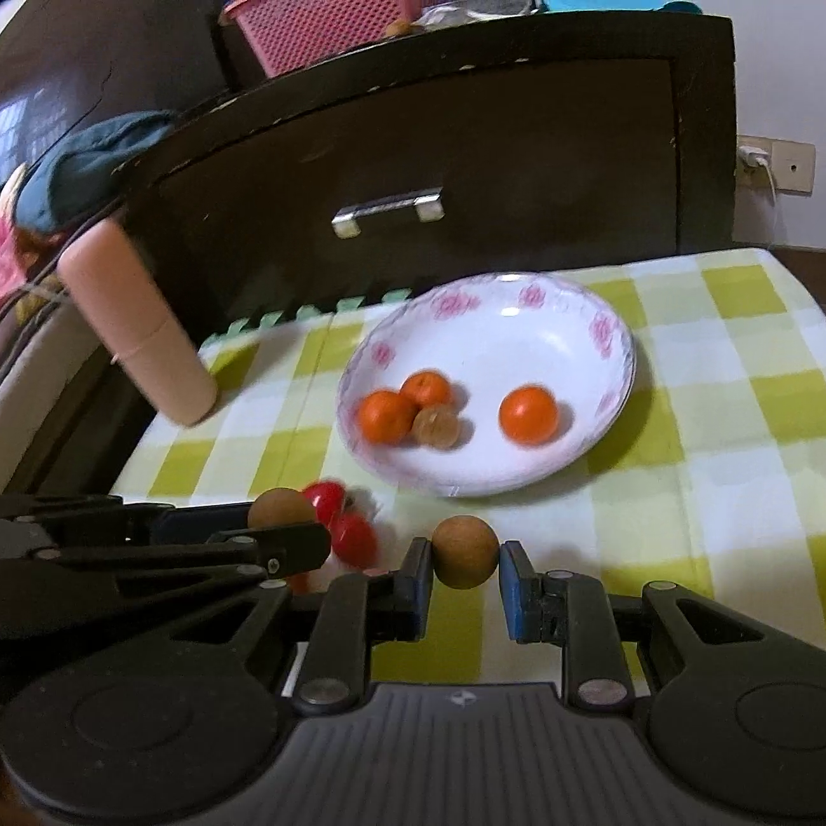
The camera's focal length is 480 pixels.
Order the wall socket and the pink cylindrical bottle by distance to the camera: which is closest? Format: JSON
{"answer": "pink cylindrical bottle"}
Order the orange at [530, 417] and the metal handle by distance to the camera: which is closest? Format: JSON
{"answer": "orange"}
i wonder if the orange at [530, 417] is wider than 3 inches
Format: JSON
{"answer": false}
